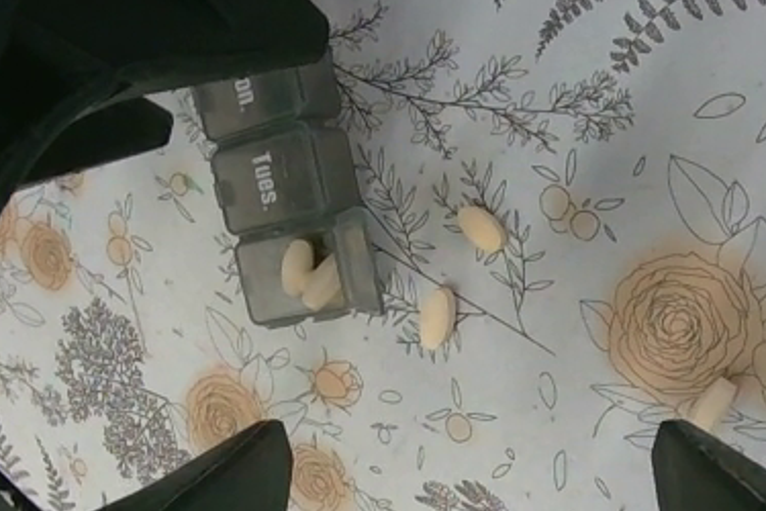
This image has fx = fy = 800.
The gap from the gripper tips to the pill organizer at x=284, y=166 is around 4.8 inches.
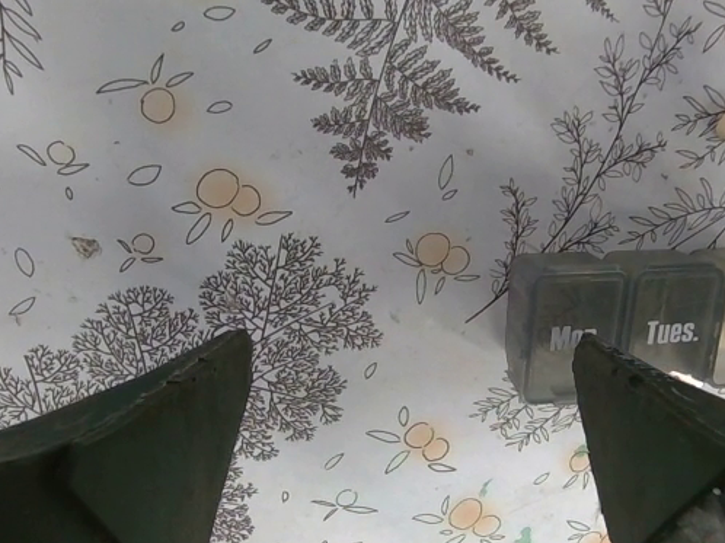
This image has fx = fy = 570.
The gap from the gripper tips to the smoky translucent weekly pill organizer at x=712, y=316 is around 3.4 inches.
